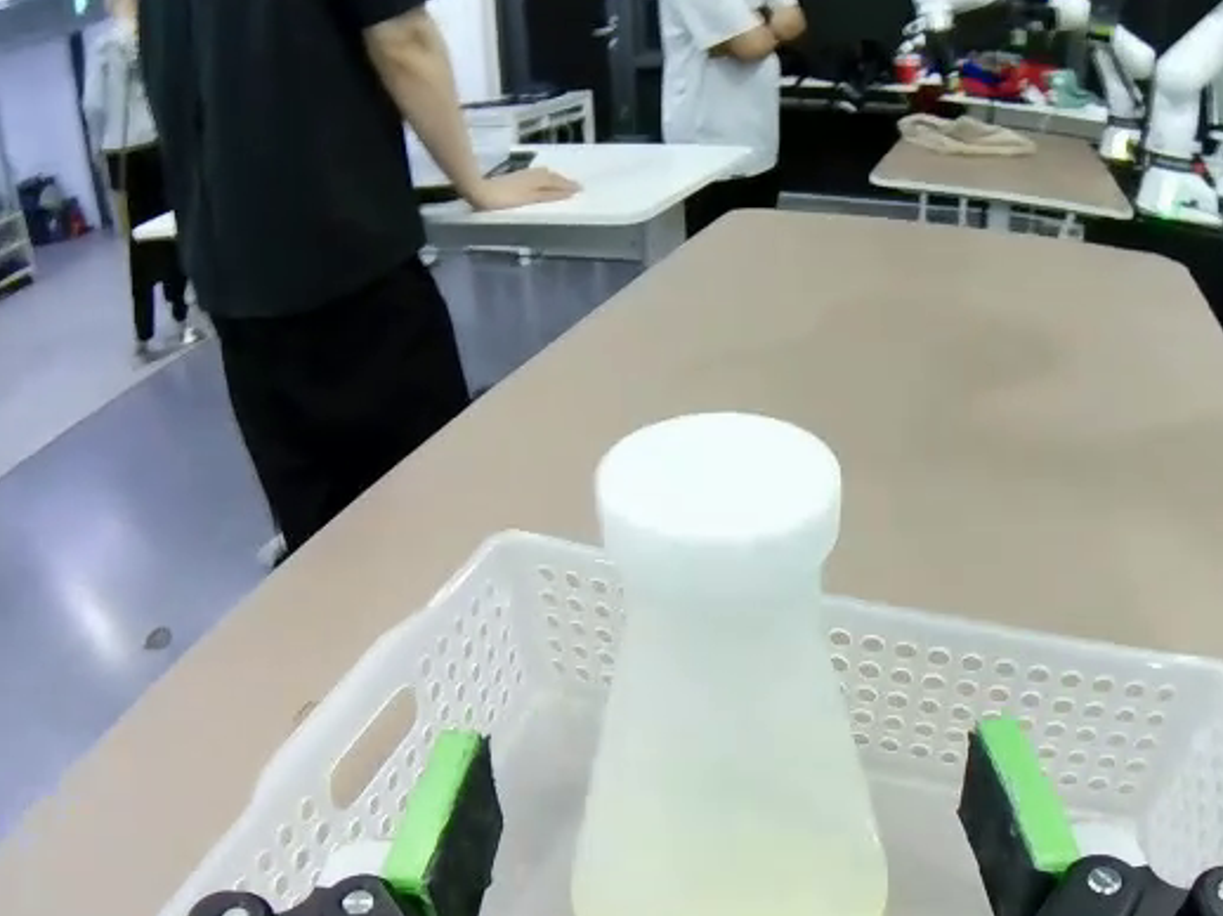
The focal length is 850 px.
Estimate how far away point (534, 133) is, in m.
3.84
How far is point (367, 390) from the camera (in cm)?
116.4
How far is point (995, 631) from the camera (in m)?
0.28
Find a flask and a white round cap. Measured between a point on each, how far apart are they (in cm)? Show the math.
Flask: pixel (728, 858), depth: about 19.8 cm
White round cap: pixel (707, 494), depth: about 17.1 cm
Gap in the image plane: about 8.9 cm
Depth gap = 19.8 - 17.1 = 2.7 cm
Straight-line distance = sqrt(gap in the image plane^2 + depth gap^2) = sqrt(8.9^2 + 2.7^2) = 9.3 cm
